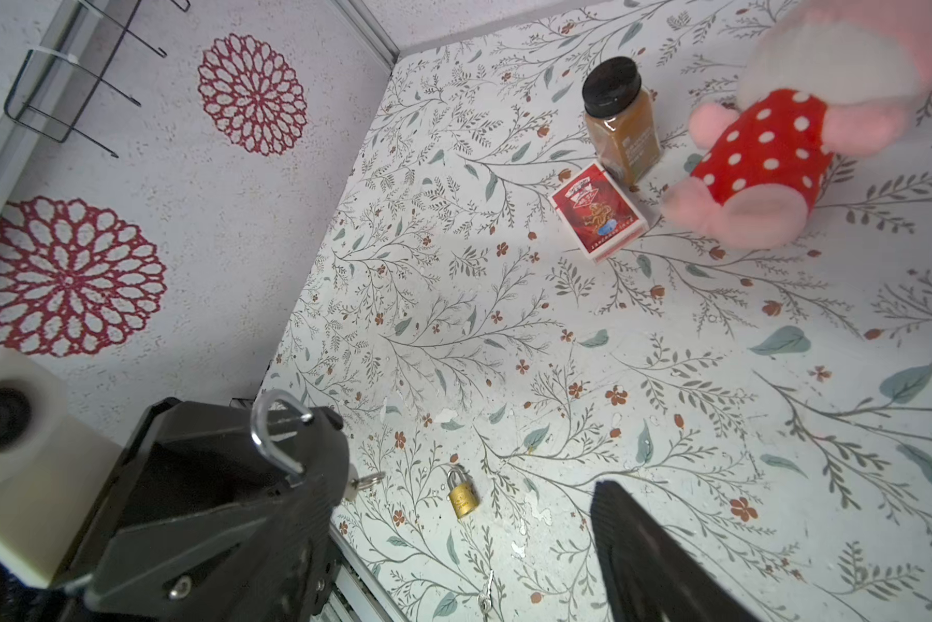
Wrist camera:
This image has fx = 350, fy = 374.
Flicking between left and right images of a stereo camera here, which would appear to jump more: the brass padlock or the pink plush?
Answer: the pink plush
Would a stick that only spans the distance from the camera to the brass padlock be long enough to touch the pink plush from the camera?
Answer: yes
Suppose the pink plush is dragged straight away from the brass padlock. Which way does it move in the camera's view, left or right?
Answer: right
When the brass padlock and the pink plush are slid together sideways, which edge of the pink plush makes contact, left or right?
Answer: left
